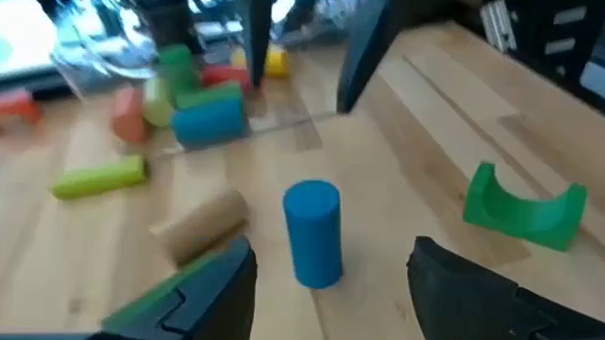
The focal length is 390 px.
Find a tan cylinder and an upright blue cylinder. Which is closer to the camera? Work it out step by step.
Tan cylinder: pixel (200, 222), depth ≈ 25.0 cm
Upright blue cylinder: pixel (311, 232), depth ≈ 19.6 cm
Compare the depths: 19.6 < 25.0
Closer to the camera: upright blue cylinder
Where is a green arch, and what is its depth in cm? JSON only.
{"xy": [524, 205], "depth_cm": 24.2}
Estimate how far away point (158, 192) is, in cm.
31.4
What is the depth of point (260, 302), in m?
0.226
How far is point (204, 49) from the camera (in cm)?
48.2
